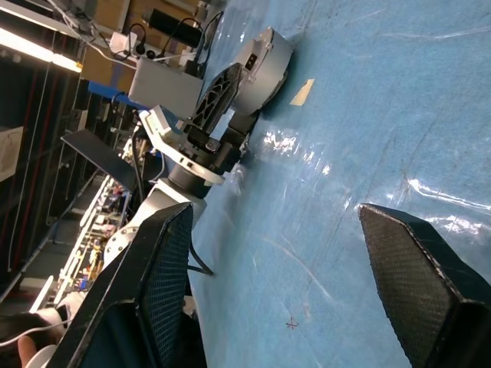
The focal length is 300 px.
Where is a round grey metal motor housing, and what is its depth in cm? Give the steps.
Pixel: (265, 57)
Opposite edges: (233, 109), (281, 36)
Size in pixels = sqrt((281 - 233)^2 + (109 - 36)^2) = 87 px
True size: about 8.3 cm
Distance from the camera = focal length * true size / size in pixels = 300 * 8.3 / 87 = 28.6 cm
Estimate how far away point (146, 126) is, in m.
0.309
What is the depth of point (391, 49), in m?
0.169
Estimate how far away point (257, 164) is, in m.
0.302
